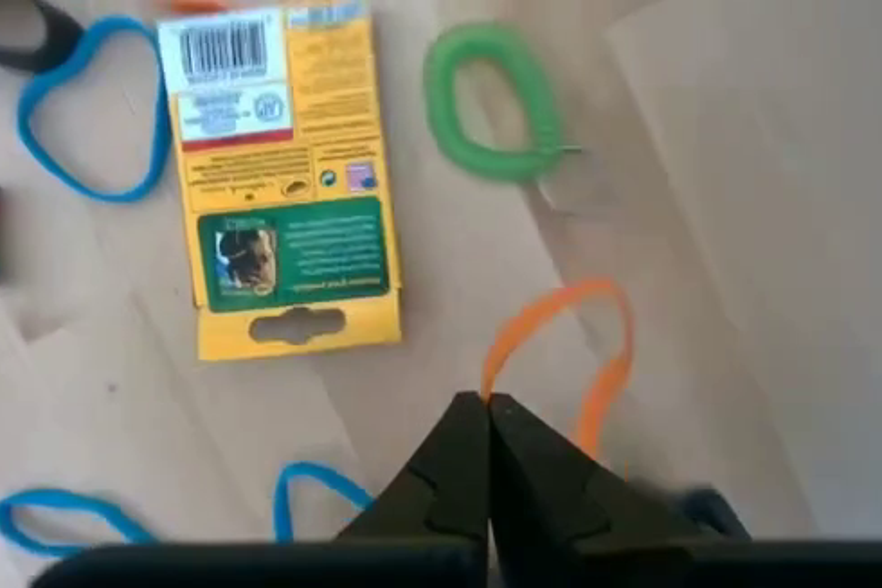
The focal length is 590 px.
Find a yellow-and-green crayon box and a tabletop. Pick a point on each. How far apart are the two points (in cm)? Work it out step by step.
Yellow-and-green crayon box: at (294, 198), depth ≈ 19.4 cm
Tabletop: at (798, 234), depth ≈ 19.9 cm
Offset across the image ≈ 17.2 cm
Depth offset = 19.9 - 19.4 = 0.5 cm
Straight-line distance = √(offset across the image² + depth offset²) = √(17.2² + 0.5²) = 17.2 cm
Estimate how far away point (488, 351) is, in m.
0.207
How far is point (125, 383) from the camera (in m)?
0.214
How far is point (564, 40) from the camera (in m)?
0.196
